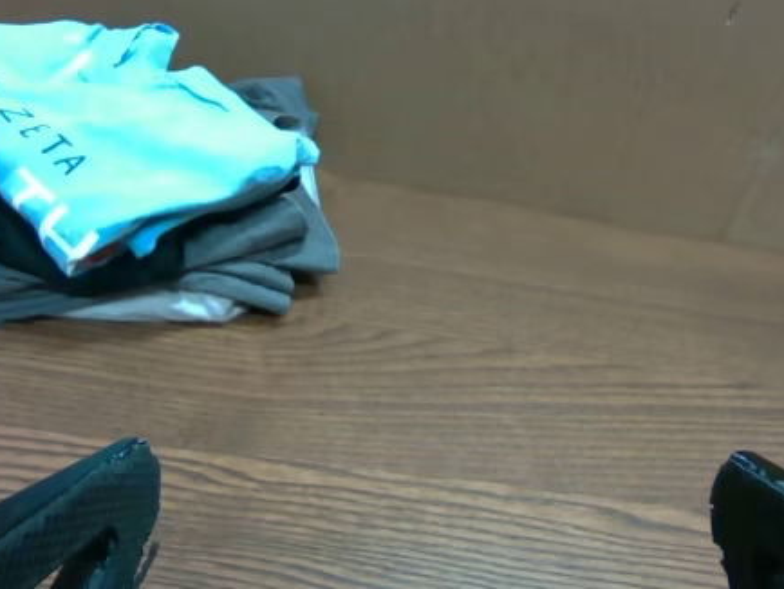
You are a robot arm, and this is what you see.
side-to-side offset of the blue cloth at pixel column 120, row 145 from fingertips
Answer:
It's 17.9 cm left.
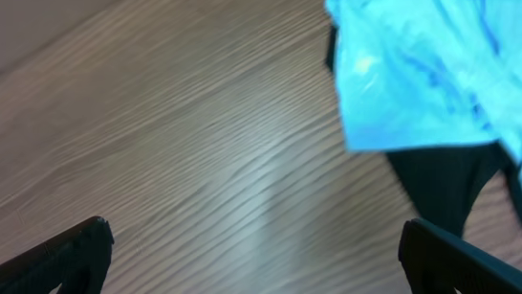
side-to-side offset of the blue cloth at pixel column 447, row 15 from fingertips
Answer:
It's 19.6 cm right.
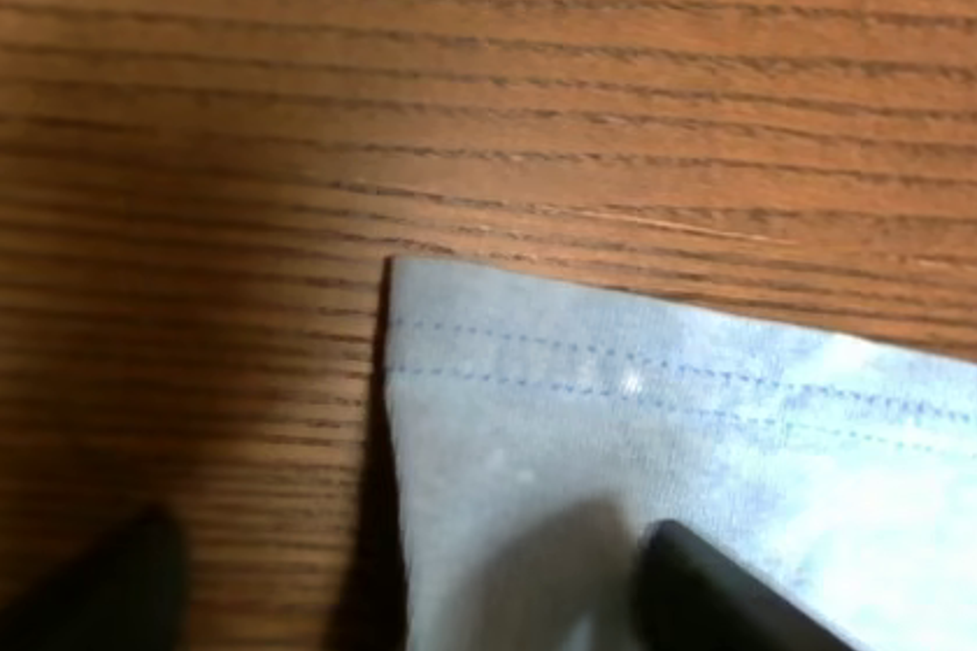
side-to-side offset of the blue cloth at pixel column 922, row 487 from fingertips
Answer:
It's 7.8 cm right.
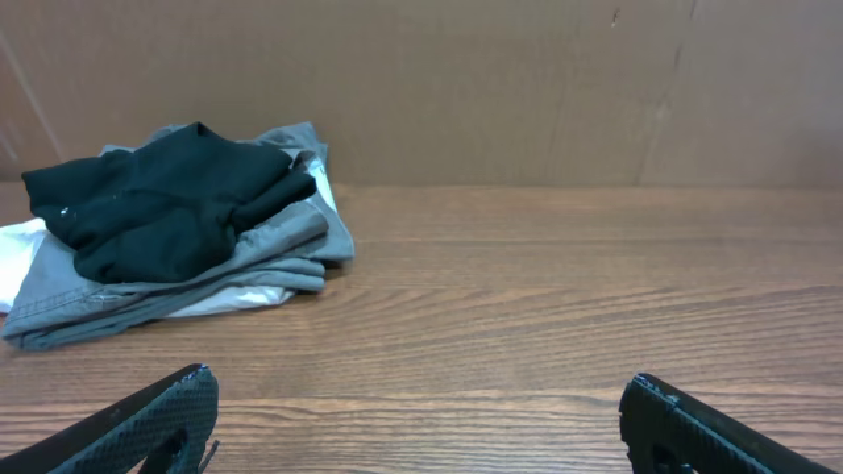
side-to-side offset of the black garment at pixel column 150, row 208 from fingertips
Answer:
It's 22.7 cm left.
